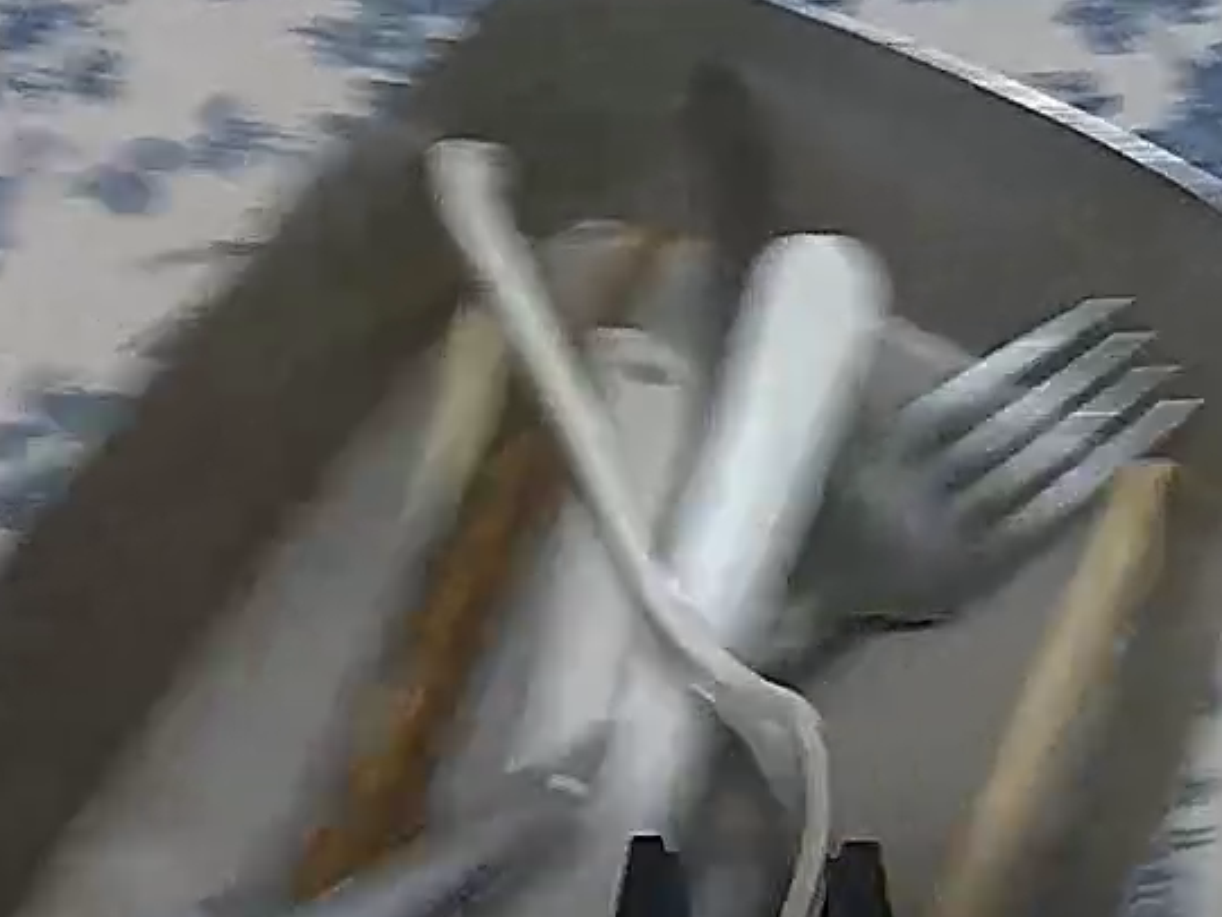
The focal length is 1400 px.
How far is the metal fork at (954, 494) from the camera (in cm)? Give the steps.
Actual size ≈ 2.9 cm
Endpoints: (899, 413), (1008, 574)
Size in the image = √((1008 − 899)² + (574 − 413)²) = 194 px
Depth = focal length × actual size / size in the image = 1400 × 2.9 / 194 = 20.9 cm
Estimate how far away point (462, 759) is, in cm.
17.8
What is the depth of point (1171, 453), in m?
0.208
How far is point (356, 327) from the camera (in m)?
0.188
